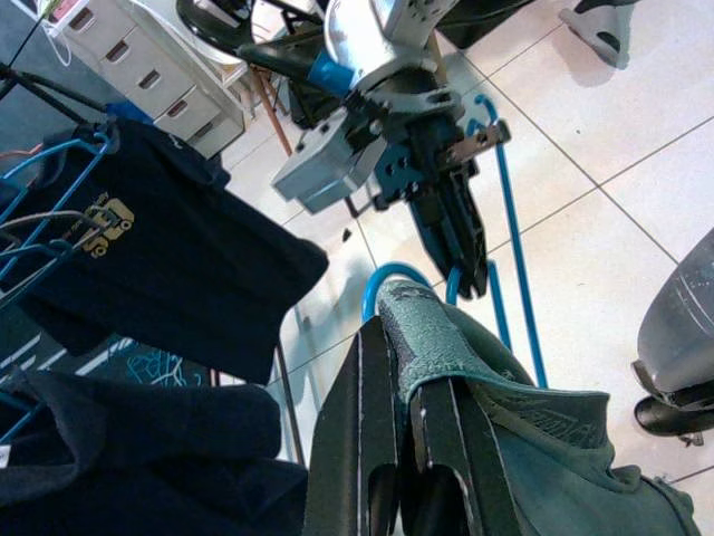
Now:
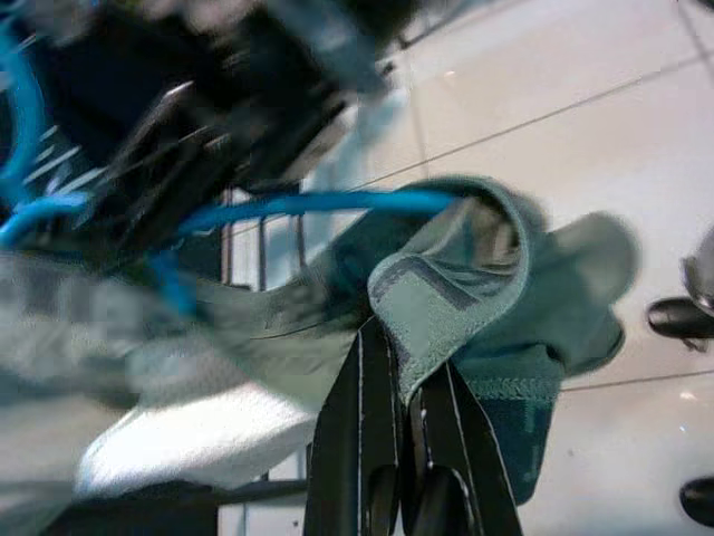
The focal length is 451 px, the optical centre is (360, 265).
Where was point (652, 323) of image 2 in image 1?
[642, 424]
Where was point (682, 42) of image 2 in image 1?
[584, 178]
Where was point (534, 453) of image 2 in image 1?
on the gripper
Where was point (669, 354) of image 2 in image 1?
[671, 453]
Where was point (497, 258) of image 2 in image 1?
hidden
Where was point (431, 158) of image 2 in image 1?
hidden
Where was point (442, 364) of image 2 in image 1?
on the gripper
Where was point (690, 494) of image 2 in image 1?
out of view
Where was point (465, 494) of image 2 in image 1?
on the gripper
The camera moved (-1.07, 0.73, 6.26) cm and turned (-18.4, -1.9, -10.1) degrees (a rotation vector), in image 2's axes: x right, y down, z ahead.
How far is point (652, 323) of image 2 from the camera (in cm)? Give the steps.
Same point in image 1: (642, 424)
Lens distortion: small
With the camera's turn undone = (642, 424) rotated by (18.4, 1.9, 10.1) degrees = (623, 320)
Disparity in x = 623 − 652 = -29 px
Pixels from centre = 623 − 360 = 263 px
Depth = (focal length × move right − pixels from centre × move ahead) ÷ disparity = (451 × (-1.07) − 263 × 6.26) ÷ (-29) = (-482.57 − 1646.38) ÷ (-29) = -2128.95 ÷ (-29) = 73.4 cm
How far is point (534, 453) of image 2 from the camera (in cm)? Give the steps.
Same point in image 1: it moves with the camera, so can't triangulate
Estimated depth ≈ 10.4 cm
